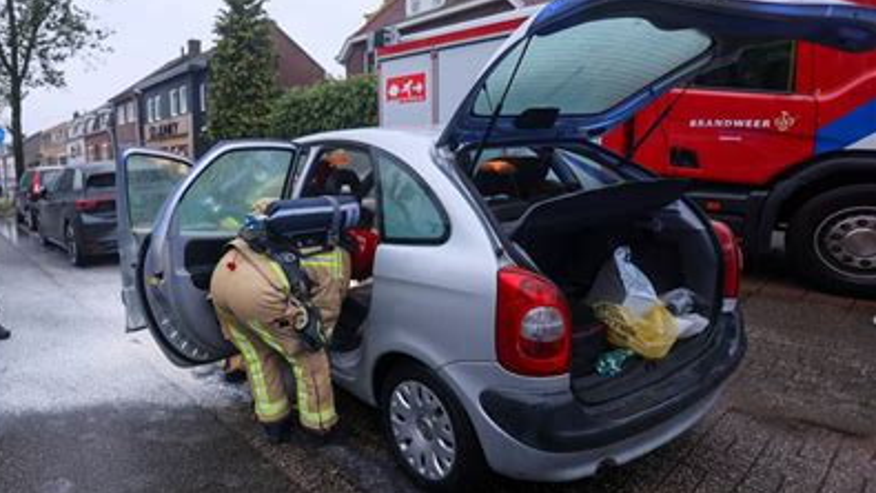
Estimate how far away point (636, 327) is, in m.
2.580
